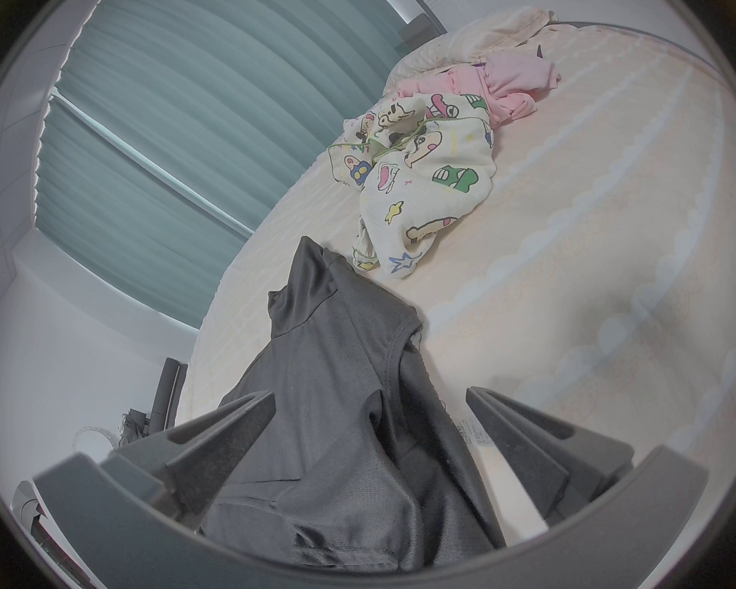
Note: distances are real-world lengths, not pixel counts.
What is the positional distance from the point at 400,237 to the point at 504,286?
85 mm

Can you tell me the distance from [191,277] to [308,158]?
5.037 feet

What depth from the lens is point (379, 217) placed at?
0.606ft

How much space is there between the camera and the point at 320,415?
0.176 meters

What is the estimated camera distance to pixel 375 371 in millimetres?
148

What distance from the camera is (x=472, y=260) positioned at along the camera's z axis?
152 mm

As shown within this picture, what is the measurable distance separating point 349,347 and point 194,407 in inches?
27.77

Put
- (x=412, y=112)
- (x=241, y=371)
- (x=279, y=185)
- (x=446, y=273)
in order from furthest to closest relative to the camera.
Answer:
1. (x=279, y=185)
2. (x=241, y=371)
3. (x=412, y=112)
4. (x=446, y=273)

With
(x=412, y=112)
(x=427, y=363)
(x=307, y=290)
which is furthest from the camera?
(x=307, y=290)

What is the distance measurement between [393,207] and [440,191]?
0.044 meters

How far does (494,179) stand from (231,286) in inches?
37.99

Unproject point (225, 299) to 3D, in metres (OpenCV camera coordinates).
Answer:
(-0.619, 0.024, 0.802)

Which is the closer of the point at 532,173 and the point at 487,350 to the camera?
the point at 487,350

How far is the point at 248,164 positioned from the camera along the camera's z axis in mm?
1177

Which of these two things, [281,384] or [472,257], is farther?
[281,384]

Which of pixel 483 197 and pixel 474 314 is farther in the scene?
pixel 483 197

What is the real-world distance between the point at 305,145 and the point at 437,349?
1561 millimetres

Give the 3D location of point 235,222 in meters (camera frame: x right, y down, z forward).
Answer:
(-1.053, -0.562, 1.433)

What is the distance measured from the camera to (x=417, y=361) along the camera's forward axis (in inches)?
5.30

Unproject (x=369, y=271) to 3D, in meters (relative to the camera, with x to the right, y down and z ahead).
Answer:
(0.001, -0.025, 0.229)

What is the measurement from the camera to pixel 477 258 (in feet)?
0.491

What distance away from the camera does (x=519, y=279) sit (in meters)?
0.122

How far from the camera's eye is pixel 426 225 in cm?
16.1
